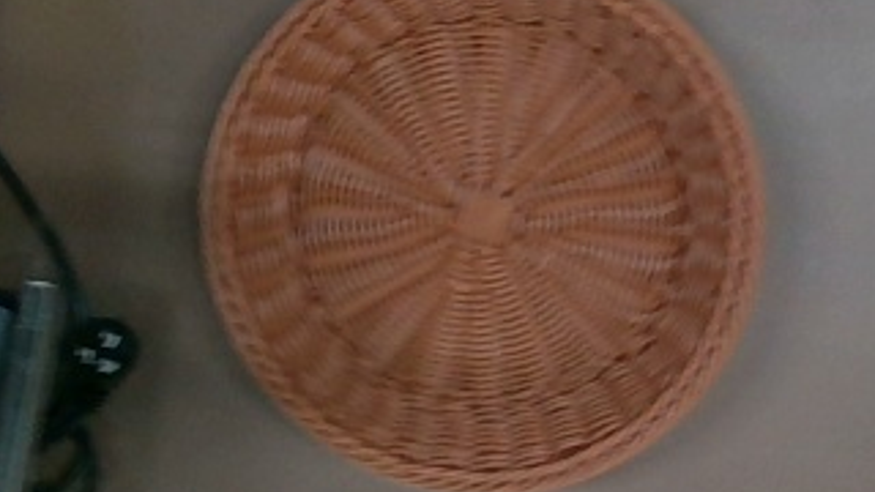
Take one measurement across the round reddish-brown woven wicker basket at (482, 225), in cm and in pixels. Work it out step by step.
Physical size: about 29.0 cm
Edge pixels: (203, 215), (761, 215)
Apparent size = 761 - 203 = 558 px
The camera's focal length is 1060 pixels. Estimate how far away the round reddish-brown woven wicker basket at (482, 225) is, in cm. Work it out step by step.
Depth = focal length * physical size / apparent size = 1060 * 29.0 / 558 = 55.1 cm
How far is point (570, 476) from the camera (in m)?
0.577
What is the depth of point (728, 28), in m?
0.582
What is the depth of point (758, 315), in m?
0.608
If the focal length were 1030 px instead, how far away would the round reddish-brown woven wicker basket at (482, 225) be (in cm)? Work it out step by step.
Depth = focal length * physical size / apparent size = 1030 * 29.0 / 558 = 53.5 cm
